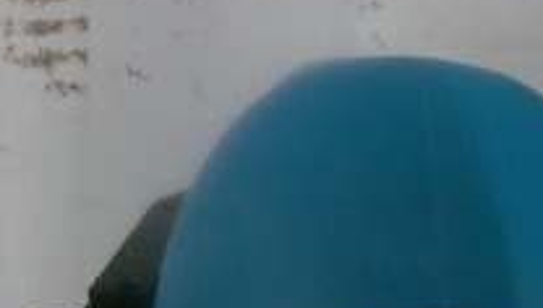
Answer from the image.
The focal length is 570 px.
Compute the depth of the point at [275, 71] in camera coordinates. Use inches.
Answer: That's 8.1 in.
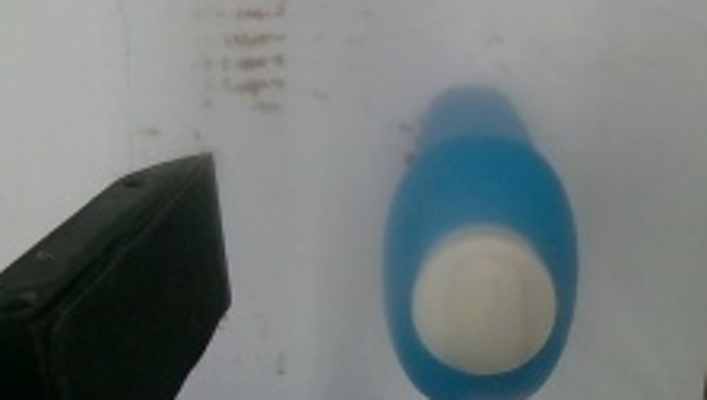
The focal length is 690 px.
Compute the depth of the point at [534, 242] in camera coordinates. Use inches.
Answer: That's 6.0 in.
